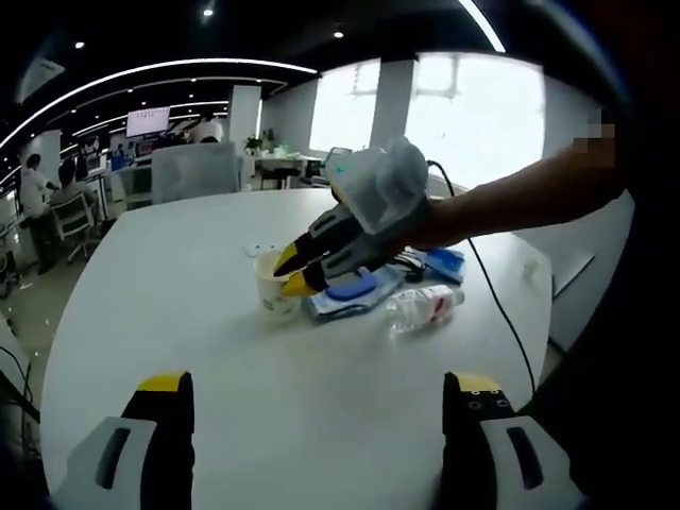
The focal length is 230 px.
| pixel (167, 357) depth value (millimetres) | 234 |
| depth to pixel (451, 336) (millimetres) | 317 |
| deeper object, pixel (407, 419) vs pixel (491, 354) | pixel (491, 354) |
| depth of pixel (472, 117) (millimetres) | 1615 |
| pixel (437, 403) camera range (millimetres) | 221 |
